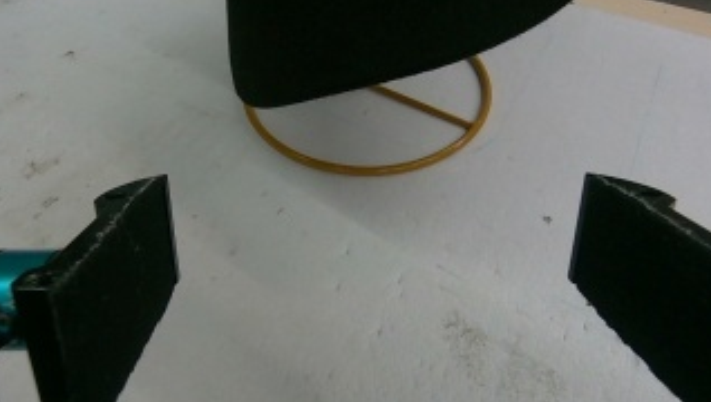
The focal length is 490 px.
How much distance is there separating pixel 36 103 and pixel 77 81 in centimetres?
3.0

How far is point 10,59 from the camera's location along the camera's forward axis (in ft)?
1.095

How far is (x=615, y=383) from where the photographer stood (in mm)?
201

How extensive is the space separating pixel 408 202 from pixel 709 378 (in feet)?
0.608

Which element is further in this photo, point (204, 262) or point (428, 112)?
point (428, 112)

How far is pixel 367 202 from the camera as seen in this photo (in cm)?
25.5

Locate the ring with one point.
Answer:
[374,144]

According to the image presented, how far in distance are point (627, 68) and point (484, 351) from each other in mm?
227

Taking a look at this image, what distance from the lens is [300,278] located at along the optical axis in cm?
22.7

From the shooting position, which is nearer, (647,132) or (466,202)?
(466,202)

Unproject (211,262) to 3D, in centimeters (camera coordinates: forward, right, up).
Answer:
(23.2, -7.0, -2.9)

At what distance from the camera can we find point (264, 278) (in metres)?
0.227

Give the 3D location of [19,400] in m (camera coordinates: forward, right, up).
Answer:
(0.191, -0.137, -0.081)

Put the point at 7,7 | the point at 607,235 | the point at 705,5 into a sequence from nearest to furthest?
the point at 607,235 < the point at 7,7 < the point at 705,5

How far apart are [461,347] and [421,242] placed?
2.08 inches

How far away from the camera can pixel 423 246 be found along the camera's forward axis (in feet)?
0.782

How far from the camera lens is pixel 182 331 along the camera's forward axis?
210 millimetres

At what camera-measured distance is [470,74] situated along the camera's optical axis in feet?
1.049
